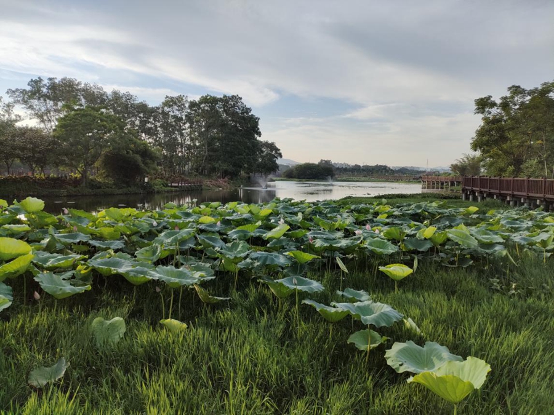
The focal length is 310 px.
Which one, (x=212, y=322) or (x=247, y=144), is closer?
(x=212, y=322)

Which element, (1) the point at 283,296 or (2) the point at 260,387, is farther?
(1) the point at 283,296

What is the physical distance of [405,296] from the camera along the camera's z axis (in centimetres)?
210

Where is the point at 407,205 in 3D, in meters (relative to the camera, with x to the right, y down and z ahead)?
(2.61, -0.04, 6.27)

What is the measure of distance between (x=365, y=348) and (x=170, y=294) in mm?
1326

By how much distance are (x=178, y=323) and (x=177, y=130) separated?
1703 inches

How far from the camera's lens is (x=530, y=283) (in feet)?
8.18

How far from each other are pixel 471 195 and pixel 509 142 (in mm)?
10196

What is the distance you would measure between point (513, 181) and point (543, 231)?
13844mm

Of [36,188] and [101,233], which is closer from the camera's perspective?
[101,233]

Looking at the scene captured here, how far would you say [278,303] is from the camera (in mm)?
1975

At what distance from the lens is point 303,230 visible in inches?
112

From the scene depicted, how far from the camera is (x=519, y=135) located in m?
24.6

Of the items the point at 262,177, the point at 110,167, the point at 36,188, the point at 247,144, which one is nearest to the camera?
the point at 36,188

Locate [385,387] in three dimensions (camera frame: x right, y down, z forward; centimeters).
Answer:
(43, 72, 125)

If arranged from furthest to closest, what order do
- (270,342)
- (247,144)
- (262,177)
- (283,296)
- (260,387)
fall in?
(262,177) > (247,144) > (283,296) > (270,342) > (260,387)

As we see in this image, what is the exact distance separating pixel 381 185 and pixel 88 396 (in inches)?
2233

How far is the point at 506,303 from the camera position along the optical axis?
6.72ft

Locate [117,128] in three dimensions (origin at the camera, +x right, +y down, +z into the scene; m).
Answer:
(-11.97, -5.95, 23.42)

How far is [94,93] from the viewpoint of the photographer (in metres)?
34.2

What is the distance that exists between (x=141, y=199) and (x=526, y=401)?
75.4 ft

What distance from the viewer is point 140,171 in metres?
26.1

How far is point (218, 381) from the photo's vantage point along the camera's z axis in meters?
1.30
